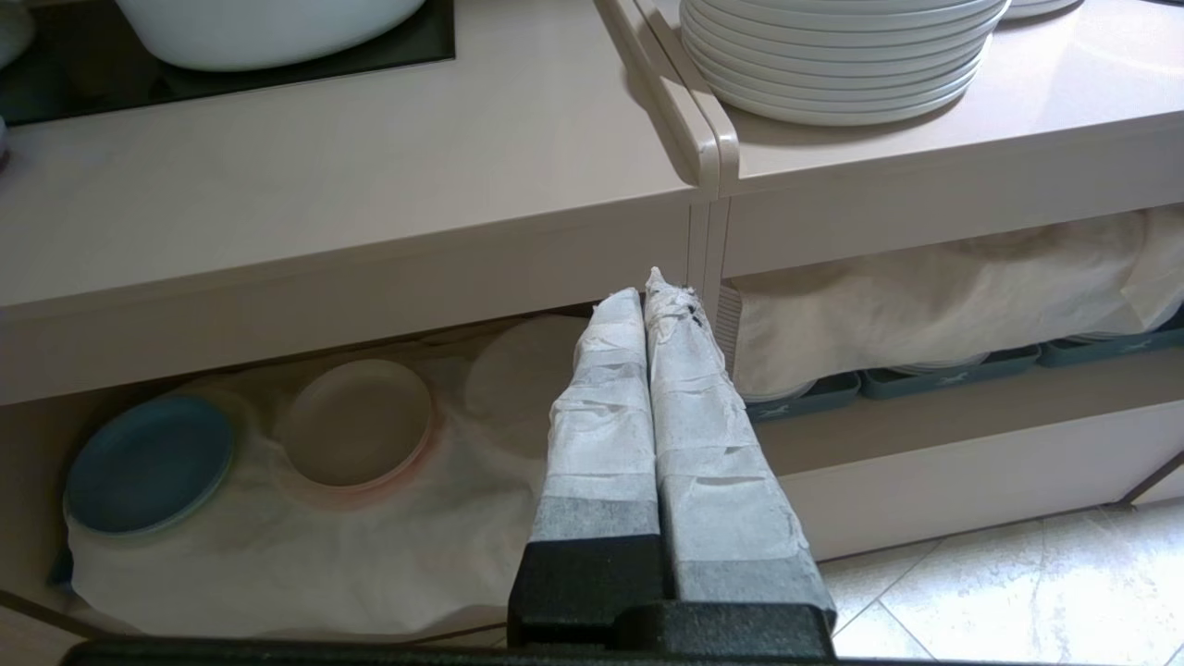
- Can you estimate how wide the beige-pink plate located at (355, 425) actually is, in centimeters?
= 19.3
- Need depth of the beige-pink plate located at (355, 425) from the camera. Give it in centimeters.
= 80.0
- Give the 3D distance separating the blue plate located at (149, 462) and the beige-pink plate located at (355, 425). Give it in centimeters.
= 27.4
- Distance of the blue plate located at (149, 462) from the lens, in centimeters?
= 78.1
